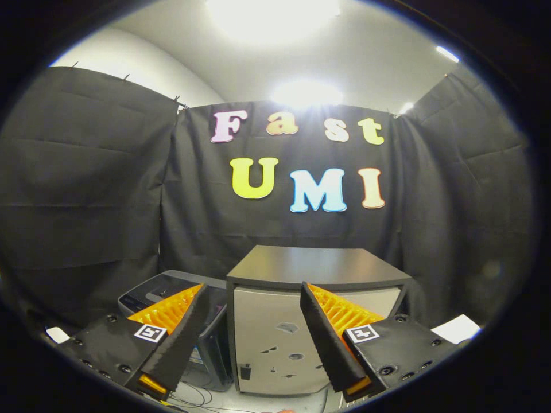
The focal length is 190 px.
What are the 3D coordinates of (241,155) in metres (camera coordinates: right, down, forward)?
(-0.212, -0.382, 1.141)

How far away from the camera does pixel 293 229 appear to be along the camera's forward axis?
1.064 metres

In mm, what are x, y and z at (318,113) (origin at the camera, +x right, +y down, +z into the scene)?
(325, -771, 1161)

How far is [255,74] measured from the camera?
5.148 ft

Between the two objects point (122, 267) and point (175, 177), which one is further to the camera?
point (175, 177)

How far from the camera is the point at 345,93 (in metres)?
1.689

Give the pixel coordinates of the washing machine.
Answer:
(216,347)

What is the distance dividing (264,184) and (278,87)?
5.501ft

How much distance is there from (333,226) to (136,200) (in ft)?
3.865

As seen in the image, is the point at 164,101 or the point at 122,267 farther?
the point at 164,101

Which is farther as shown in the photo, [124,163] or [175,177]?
[175,177]

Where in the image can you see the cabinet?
(315, 269)

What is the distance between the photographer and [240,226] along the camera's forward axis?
106.2cm

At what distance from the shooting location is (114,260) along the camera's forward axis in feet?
2.135

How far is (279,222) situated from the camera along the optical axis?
107.3 centimetres

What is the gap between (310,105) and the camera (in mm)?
1175

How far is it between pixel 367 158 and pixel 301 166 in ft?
1.480

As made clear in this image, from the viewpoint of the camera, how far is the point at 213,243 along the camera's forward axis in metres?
1.038

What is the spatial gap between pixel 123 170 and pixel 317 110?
1.358 metres
